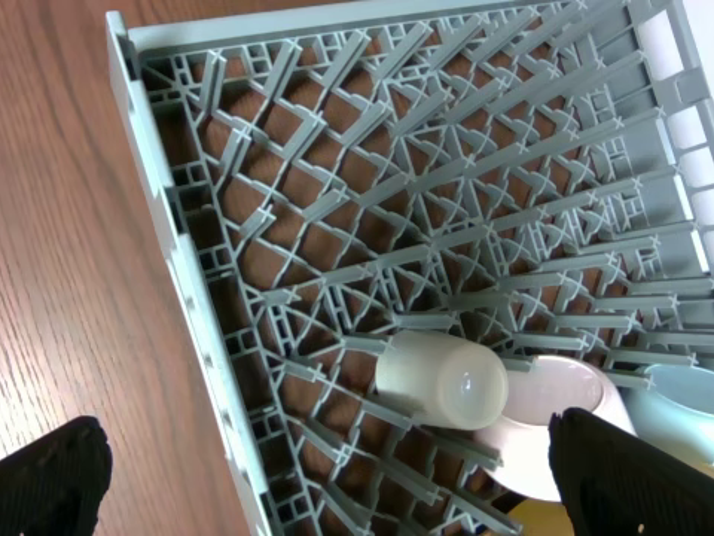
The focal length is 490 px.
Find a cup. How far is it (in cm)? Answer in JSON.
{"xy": [446, 377], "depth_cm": 32.5}
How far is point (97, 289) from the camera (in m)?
0.362
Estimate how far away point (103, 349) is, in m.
0.359
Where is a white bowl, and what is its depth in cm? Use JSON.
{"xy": [525, 448], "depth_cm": 34.0}
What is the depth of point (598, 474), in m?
0.074
